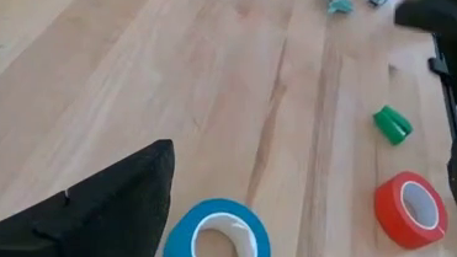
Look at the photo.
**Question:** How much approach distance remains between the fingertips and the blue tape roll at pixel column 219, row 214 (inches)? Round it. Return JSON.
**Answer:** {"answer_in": 4}

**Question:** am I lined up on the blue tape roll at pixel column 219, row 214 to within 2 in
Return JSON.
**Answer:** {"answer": false}

